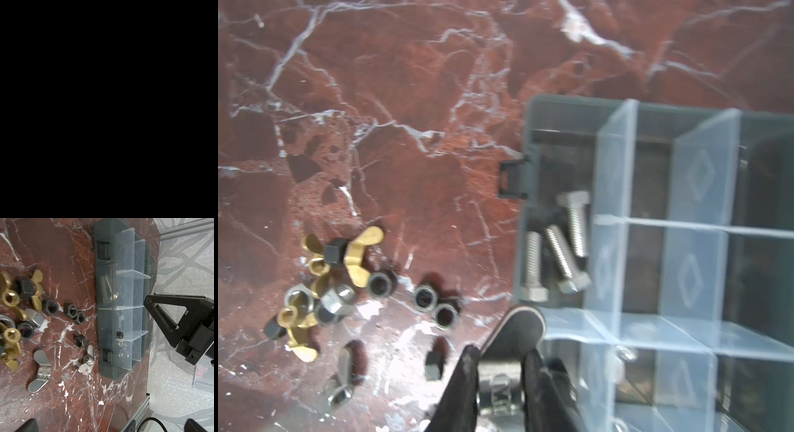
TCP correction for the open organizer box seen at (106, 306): left by 0.5 inches, up by 0.9 inches
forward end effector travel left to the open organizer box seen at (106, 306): 9.1 inches
